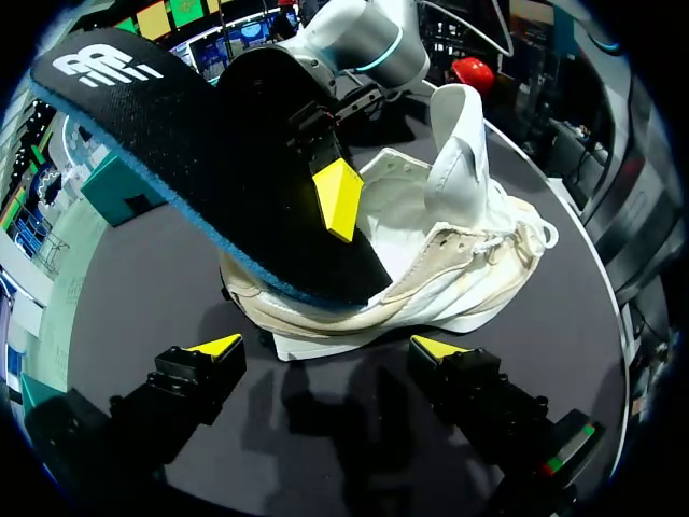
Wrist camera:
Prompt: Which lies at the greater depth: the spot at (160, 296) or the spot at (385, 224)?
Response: The spot at (160, 296).

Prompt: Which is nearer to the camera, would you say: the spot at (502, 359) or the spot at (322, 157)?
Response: The spot at (322, 157).

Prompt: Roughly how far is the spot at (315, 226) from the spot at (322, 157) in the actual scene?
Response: 48 mm.

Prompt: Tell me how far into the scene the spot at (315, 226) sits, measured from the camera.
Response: 108 mm.

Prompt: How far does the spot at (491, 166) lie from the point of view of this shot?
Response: 287 mm.

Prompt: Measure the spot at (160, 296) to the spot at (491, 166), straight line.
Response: 522 mm.

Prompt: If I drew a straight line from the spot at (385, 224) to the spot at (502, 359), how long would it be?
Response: 163 mm.

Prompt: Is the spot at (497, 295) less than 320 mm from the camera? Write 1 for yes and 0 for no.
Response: 1

